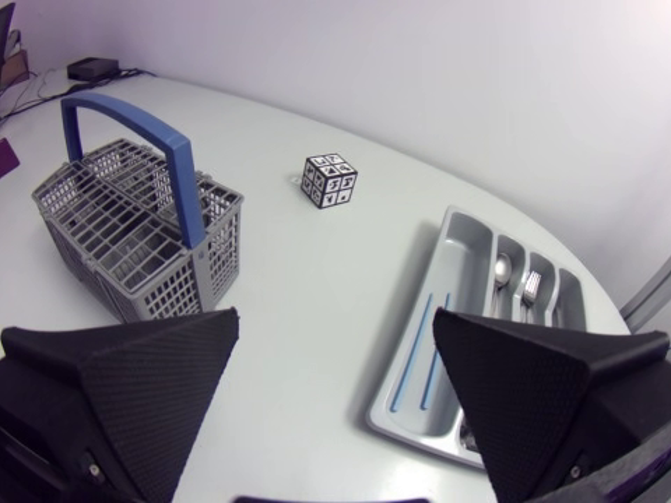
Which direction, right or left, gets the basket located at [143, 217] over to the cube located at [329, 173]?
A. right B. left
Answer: A.
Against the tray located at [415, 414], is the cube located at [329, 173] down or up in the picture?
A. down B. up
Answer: B.
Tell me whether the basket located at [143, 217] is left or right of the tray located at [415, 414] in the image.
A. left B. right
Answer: A.
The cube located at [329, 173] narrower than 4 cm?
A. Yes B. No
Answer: B.
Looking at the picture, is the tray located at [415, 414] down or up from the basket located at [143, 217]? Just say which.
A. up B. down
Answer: B.
